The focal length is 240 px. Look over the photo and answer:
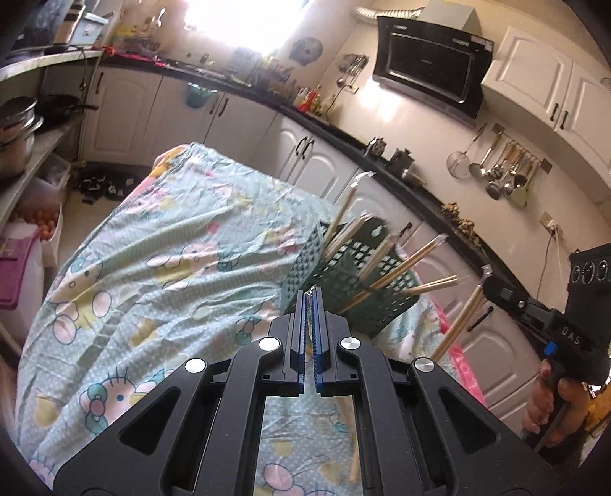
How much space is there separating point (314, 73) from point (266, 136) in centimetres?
93.5

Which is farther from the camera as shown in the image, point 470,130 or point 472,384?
point 470,130

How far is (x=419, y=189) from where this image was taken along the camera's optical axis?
123.6 cm

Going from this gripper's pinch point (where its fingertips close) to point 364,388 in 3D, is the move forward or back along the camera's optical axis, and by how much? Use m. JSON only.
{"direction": "back", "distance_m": 0.073}

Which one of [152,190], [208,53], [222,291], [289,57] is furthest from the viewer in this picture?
[289,57]

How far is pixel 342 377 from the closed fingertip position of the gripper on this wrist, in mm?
65

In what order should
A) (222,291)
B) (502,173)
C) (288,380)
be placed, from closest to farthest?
1. (288,380)
2. (222,291)
3. (502,173)

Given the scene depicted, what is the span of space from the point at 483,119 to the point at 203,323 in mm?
1632

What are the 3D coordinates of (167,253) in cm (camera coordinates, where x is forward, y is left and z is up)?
(28.4, 18.9, -1.4)

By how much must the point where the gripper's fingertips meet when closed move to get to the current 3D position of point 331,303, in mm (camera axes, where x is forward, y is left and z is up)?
(179, -35, -46)

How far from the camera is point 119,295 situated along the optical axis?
20.1 cm

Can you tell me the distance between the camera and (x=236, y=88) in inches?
46.07

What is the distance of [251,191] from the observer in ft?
1.803

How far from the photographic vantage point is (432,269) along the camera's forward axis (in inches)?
30.60

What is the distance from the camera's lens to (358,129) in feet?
5.366

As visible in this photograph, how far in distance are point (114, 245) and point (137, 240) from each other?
0.036 meters

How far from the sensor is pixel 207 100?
1122 mm

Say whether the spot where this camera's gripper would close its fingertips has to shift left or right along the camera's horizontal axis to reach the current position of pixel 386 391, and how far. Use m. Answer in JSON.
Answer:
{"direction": "right", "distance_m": 0.023}

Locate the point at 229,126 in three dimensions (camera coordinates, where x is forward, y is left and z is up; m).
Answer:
(1.337, 0.487, 0.753)

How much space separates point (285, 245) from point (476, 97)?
4.476 ft

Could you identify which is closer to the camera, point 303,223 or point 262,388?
point 262,388

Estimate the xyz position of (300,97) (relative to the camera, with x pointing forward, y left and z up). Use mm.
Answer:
(1700, 40, 1217)

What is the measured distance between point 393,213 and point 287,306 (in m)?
0.730

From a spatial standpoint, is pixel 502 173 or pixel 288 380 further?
pixel 502 173

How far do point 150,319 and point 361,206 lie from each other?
938 mm

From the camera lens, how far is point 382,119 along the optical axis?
1.484 meters

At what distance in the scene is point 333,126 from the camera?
1217mm
